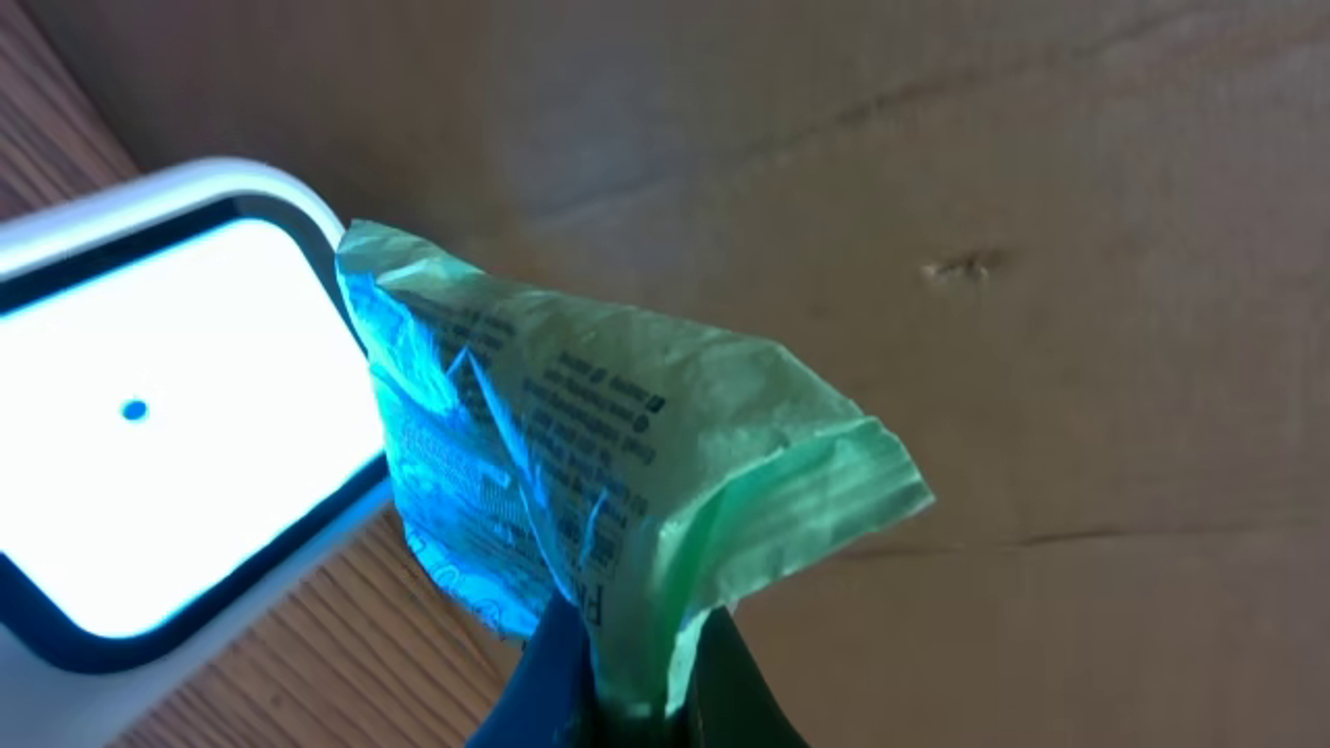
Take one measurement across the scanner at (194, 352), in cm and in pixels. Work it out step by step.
Real size ≈ 10.2 cm
Opposite edges: (194, 163), (194, 670)
Size in pixels = 670 − 163 = 507 px
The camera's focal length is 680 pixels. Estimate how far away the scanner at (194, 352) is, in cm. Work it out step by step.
Distance = focal length × real size / size in pixels = 680 × 10.2 / 507 = 13.7 cm
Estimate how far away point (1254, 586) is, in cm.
19.6
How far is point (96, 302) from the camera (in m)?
0.124
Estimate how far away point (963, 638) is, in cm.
23.4
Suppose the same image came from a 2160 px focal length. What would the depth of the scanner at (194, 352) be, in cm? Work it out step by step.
Distance = focal length × real size / size in pixels = 2160 × 10.2 / 507 = 43.5 cm
